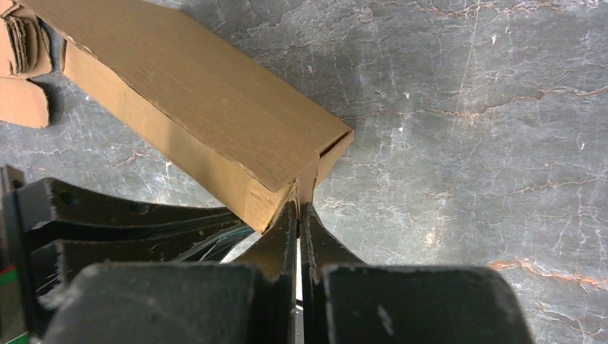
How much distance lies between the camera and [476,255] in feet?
0.755

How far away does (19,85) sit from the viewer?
0.373m

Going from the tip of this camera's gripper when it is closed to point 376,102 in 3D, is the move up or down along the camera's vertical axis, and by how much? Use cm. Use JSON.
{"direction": "up", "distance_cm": 6.7}

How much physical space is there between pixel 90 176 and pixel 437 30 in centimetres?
41.4

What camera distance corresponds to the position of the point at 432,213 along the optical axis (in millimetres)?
232

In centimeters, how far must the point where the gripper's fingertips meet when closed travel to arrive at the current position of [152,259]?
7.1

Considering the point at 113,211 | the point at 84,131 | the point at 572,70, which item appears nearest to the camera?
the point at 113,211

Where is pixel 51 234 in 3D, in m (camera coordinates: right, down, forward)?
(-0.096, 0.024, 0.117)

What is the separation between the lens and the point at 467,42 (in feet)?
0.618

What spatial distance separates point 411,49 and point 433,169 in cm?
8.4

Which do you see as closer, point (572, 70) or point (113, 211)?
point (113, 211)

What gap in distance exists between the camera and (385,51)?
208mm

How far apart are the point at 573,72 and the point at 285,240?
19.3 cm

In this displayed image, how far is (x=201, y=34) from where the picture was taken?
229 mm

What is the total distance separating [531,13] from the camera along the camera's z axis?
0.565 feet

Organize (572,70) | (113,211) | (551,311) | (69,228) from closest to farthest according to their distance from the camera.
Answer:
1. (69,228)
2. (113,211)
3. (572,70)
4. (551,311)

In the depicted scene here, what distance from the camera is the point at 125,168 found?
356mm

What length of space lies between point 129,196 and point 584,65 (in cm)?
42.5

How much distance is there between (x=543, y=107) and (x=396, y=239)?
0.440 feet

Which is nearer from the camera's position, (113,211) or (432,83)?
(113,211)

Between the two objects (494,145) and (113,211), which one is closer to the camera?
(113,211)

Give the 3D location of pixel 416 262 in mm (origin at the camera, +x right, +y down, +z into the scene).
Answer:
(93, 73, 251)

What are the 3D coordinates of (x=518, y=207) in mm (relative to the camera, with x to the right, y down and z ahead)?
(146, 23, 208)

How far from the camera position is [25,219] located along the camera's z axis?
11.4 cm

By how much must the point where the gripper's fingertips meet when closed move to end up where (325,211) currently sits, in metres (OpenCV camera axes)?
(0.022, 0.016, 0.119)

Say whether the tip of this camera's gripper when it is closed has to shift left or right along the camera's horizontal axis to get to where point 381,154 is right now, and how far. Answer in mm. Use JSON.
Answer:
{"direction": "right", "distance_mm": 61}

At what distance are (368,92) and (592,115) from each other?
0.427 feet
